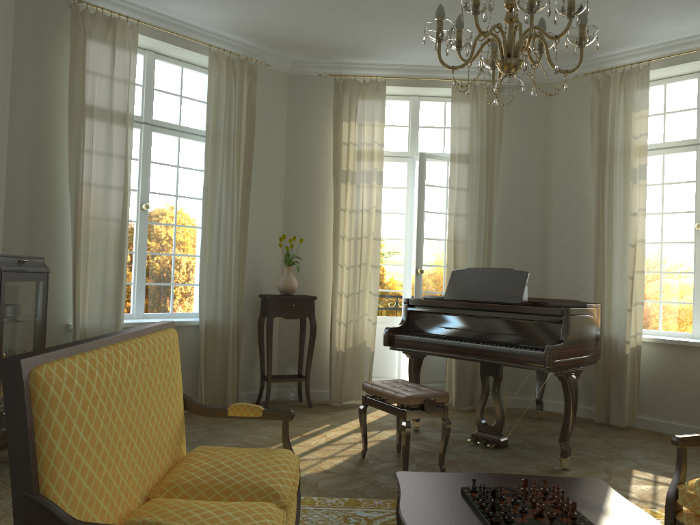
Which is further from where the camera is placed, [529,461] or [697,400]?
[697,400]

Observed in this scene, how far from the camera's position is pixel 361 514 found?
3.35 metres

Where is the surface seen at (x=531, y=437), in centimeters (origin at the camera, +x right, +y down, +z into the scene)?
(156, 151, 523)

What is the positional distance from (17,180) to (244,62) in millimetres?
2350

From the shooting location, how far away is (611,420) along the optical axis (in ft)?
18.7

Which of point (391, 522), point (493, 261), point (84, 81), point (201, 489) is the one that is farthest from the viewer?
point (493, 261)

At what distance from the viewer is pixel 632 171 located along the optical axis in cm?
568

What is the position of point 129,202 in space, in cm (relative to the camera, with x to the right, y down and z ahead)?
(-186, -51, 512)

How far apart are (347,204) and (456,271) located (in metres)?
1.69

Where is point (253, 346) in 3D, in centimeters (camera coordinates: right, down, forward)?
(-100, 87, 624)

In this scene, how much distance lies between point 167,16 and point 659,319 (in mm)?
5443

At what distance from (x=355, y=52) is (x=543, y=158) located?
2288 mm

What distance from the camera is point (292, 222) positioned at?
21.3 feet

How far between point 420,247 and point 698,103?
2978 millimetres

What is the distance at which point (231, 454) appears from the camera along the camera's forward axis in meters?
2.44

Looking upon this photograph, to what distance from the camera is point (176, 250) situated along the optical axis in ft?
19.6

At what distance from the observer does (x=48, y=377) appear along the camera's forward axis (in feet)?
5.03

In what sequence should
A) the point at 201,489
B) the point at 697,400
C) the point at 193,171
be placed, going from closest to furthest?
the point at 201,489 < the point at 697,400 < the point at 193,171

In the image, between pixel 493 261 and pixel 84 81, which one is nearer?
pixel 84 81

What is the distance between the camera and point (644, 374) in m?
5.72

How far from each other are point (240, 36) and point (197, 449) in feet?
14.5

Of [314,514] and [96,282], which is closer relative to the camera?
[314,514]

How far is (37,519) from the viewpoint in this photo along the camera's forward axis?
1441mm
